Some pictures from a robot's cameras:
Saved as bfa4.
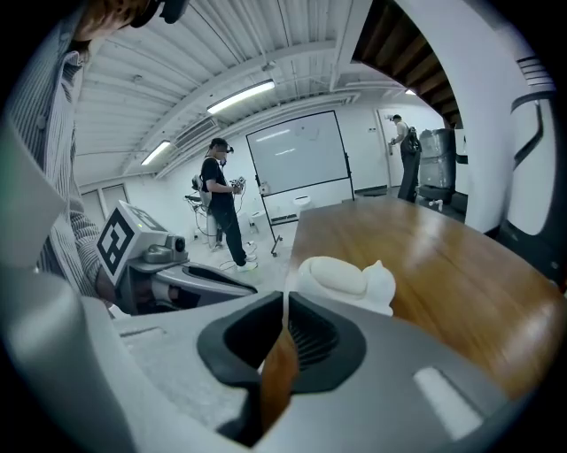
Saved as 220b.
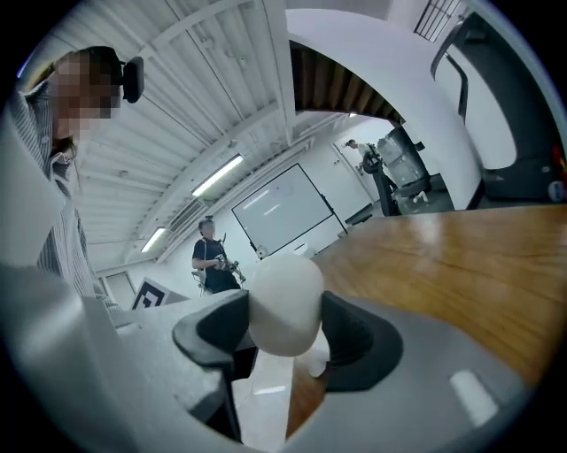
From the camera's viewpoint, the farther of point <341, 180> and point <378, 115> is point <341, 180>.
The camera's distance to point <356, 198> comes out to 3.30 metres.
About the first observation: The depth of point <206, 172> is 1.23 metres.
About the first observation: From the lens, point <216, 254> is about 2.45 metres away.
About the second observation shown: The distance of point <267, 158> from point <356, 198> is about 2.62 metres.
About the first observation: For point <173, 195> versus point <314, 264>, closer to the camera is point <314, 264>.
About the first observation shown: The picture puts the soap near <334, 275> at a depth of 0.18 metres.
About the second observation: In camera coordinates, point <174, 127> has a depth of 1.29 metres.
